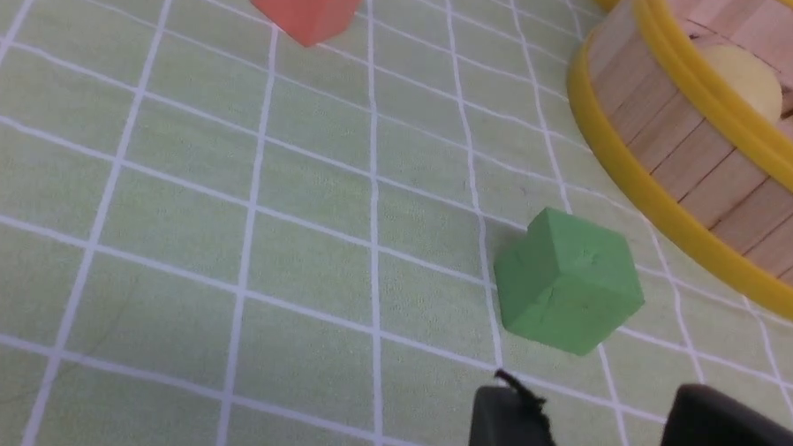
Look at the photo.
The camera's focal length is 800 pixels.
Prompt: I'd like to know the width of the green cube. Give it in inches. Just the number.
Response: 2.1

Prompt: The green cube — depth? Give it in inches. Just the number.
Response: 10.8

